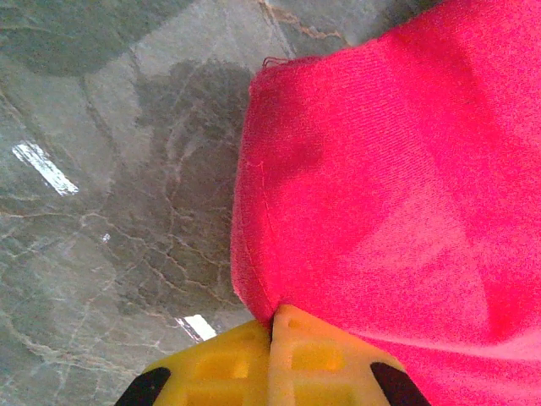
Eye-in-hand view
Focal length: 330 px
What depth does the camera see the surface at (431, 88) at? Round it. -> The camera is 10cm from the surface at (431, 88).
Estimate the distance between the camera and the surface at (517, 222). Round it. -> Estimated at 11cm.
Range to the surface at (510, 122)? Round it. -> Approximately 10cm.
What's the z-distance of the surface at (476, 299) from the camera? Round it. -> 11cm, roughly.
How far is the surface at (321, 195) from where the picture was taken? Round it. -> I'd say 10cm.
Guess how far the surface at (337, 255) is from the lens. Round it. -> 10cm from the camera.
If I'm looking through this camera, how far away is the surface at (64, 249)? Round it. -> Roughly 9cm from the viewpoint.
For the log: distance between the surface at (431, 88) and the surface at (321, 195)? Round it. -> Close to 5cm.
